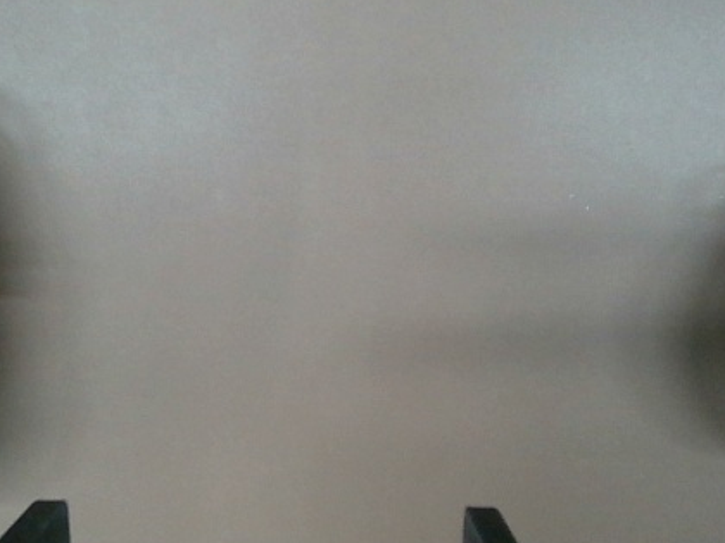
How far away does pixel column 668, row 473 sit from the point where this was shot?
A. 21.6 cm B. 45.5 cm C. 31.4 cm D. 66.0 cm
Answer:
D
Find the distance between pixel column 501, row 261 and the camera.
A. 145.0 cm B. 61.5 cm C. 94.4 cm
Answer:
B
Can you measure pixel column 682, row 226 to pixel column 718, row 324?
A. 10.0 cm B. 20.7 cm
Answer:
A
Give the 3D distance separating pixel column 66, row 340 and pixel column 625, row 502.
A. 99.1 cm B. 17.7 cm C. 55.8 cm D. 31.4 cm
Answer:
C
